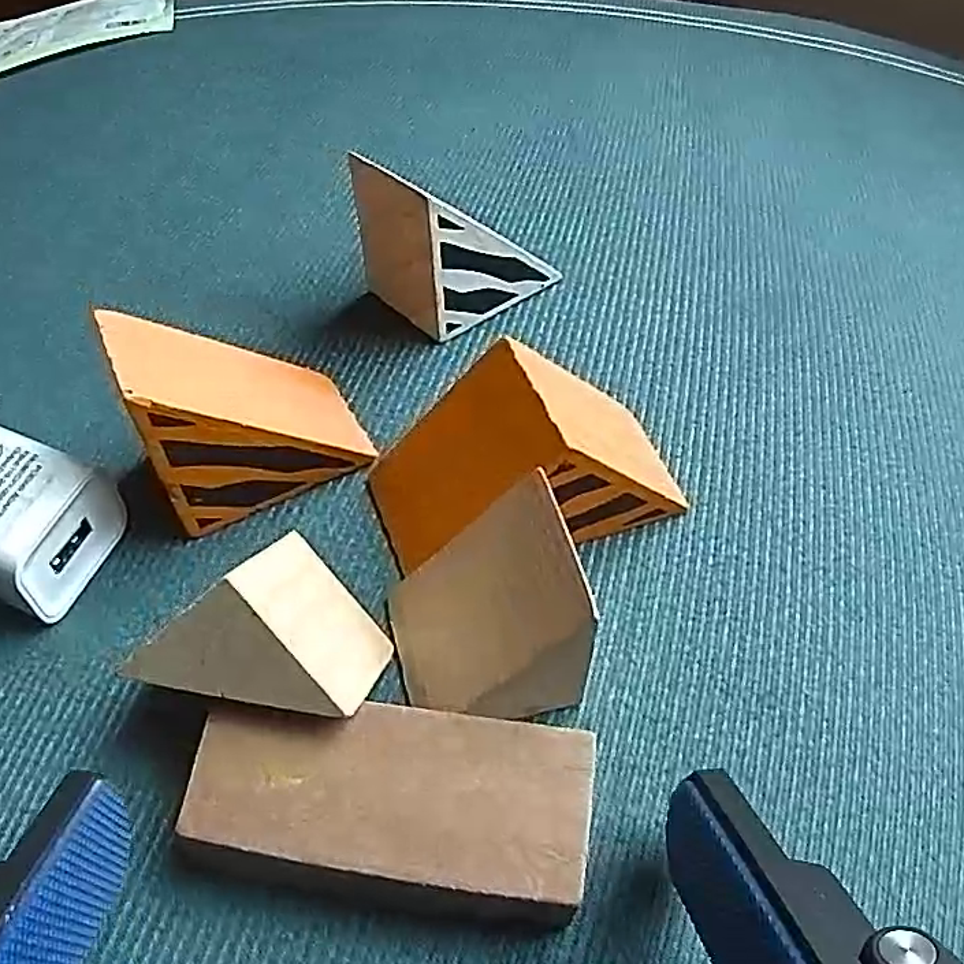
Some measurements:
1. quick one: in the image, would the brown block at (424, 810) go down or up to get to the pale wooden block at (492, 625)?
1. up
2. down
1
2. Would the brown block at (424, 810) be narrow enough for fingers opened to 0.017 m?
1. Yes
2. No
2
